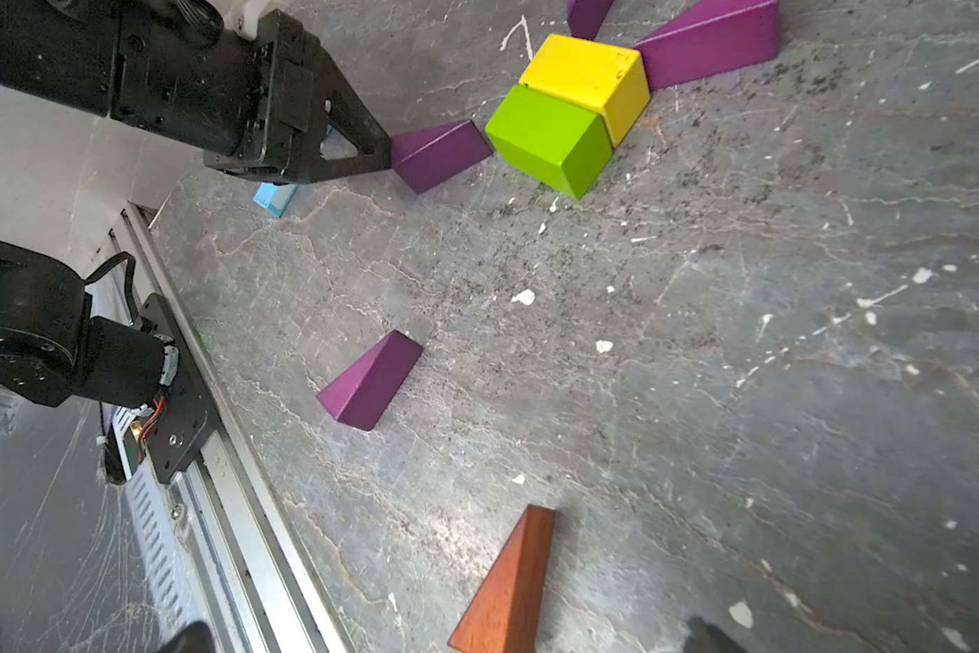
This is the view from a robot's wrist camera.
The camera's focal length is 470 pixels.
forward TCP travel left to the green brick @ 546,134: 204 millimetres
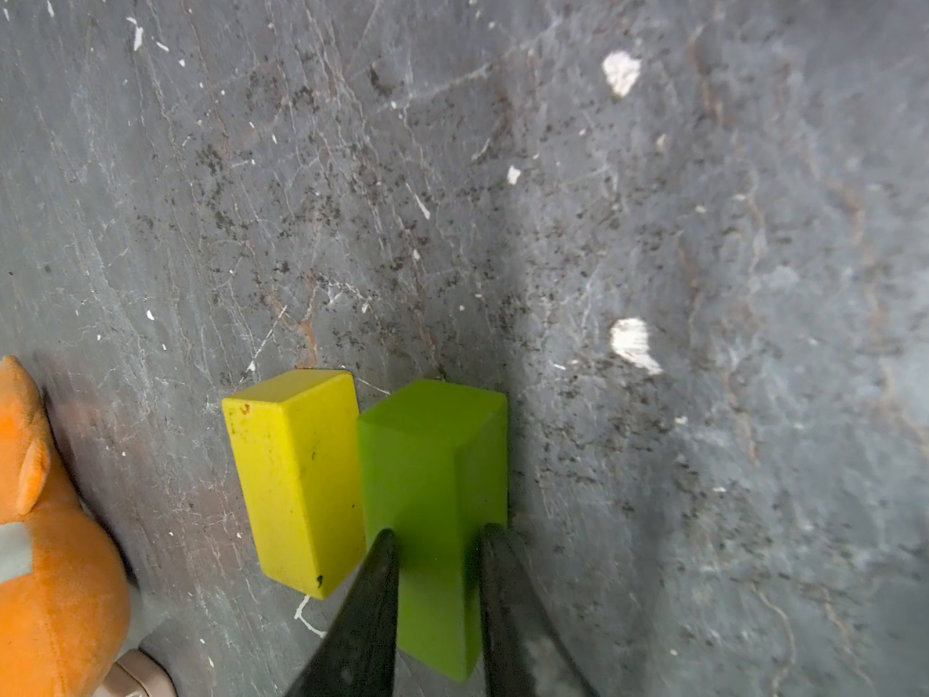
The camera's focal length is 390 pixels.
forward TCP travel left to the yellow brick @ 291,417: 24 millimetres
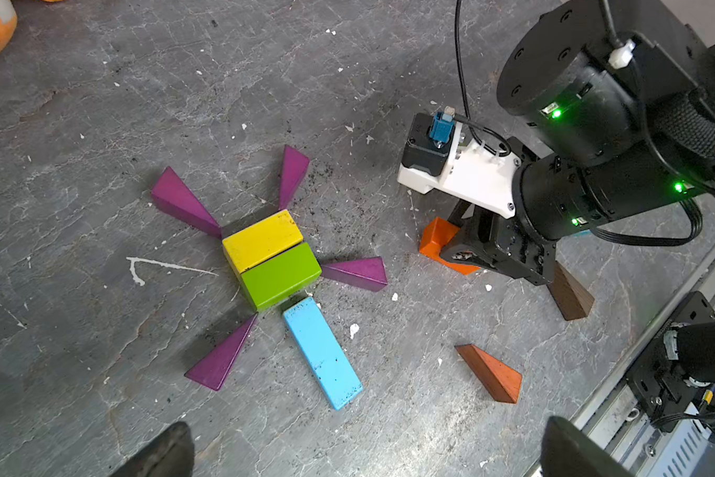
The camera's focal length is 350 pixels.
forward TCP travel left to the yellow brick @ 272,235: 203 millimetres
